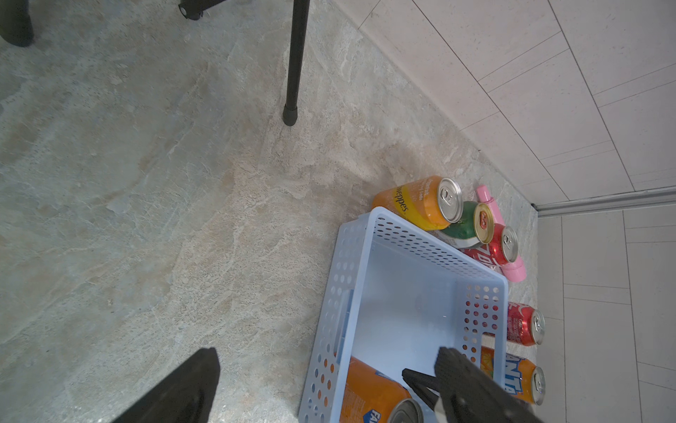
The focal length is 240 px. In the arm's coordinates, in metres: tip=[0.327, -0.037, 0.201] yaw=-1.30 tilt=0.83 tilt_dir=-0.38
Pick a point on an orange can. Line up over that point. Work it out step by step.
Orange can: pixel (426, 201)
Going straight down, the gripper lands at: (230, 298)
Offset right in the image ~ 0.193 m
Offset up in the image ~ 0.100 m
Image right, in the arm's axes = (cos(yaw), sin(yaw)) = (cos(-1.30), sin(-1.30)) = (0.267, -0.964)
Image up, in the arm's axes = (-sin(yaw), cos(yaw)) = (0.964, 0.267)
Move = offset right * image right + offset up * image up = 0.193 * (0.267, -0.964) + 0.100 * (0.964, 0.267) = (0.148, -0.159) m
Target = tip + move = (0.327, -0.037) + (0.148, -0.159) = (0.475, -0.196) m
Length of the move = sqrt(0.148**2 + (-0.159)**2) = 0.217 m
Lined up before moving (within 0.02 m)? 0.217 >= 0.02, so no
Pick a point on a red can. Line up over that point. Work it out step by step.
Red can: pixel (524, 318)
Going straight down, the gripper lands at: (230, 298)
Offset right in the image ~ 0.436 m
Offset up in the image ~ -0.051 m
Image right, in the arm's axes = (cos(yaw), sin(yaw)) = (cos(-1.30), sin(-1.30)) = (0.267, -0.964)
Image up, in the arm's axes = (-sin(yaw), cos(yaw)) = (0.964, 0.267)
Move = offset right * image right + offset up * image up = 0.436 * (0.267, -0.964) + (-0.051) * (0.964, 0.267) = (0.067, -0.434) m
Target = tip + move = (0.327, -0.037) + (0.067, -0.434) = (0.394, -0.471) m
Length of the move = sqrt(0.067**2 + (-0.434)**2) = 0.439 m
Lined up before moving (within 0.02 m)? 0.439 >= 0.02, so no
